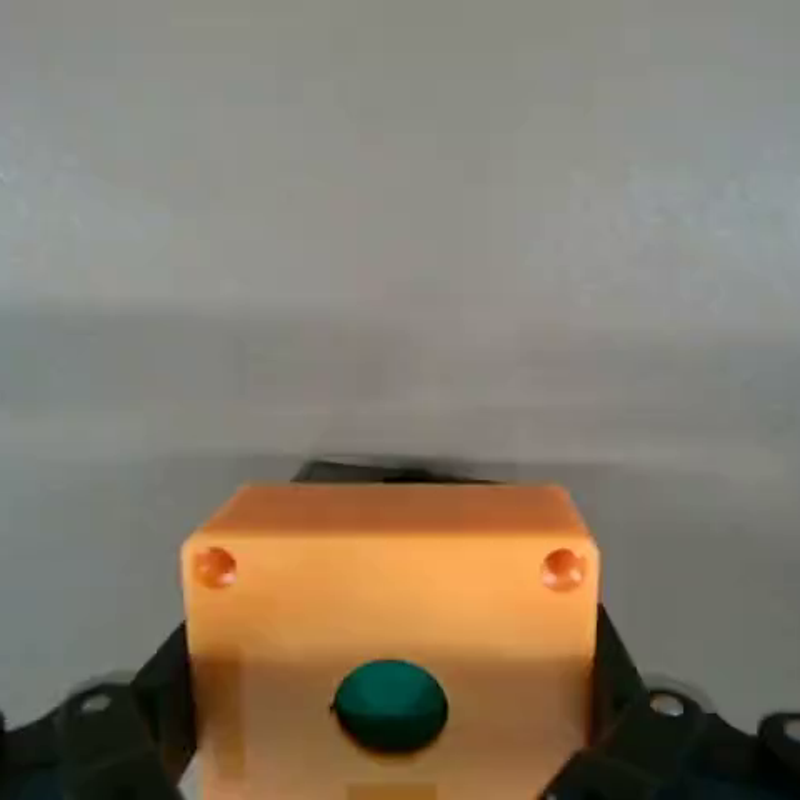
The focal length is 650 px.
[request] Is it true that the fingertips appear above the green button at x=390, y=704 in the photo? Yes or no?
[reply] yes
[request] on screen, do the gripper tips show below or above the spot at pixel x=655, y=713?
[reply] above
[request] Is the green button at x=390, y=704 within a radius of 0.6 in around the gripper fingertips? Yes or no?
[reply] no
